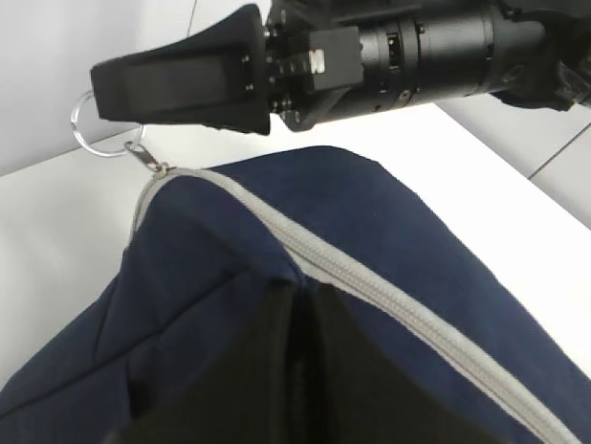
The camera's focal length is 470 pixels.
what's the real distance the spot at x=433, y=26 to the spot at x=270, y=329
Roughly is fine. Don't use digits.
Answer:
Fourteen centimetres.
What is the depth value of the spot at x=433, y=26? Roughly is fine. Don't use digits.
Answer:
Eighteen centimetres.
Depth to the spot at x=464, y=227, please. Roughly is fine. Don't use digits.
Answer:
Fifty-six centimetres.
